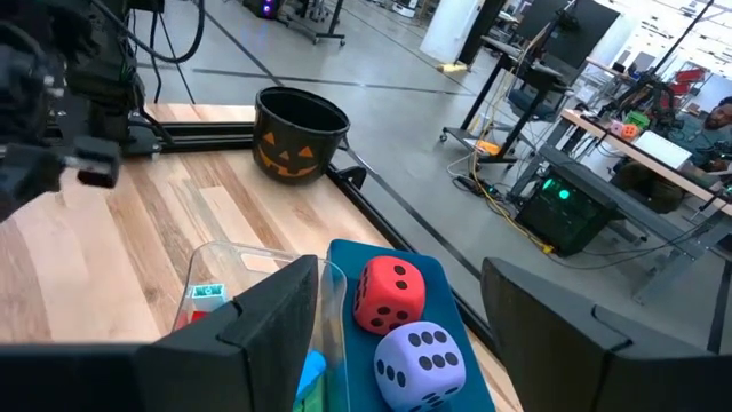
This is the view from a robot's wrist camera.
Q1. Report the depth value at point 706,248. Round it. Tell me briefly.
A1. Looks like 2.5 meters.

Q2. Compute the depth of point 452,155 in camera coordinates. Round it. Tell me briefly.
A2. 3.8 meters.

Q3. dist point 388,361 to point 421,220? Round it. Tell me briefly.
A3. roughly 2.2 meters

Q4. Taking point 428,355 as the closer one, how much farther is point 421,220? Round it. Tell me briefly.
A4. I'd say 2.2 meters.

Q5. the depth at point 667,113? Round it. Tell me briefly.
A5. Its depth is about 2.8 meters.

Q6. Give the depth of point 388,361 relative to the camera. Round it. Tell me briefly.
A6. About 0.4 meters from the camera.

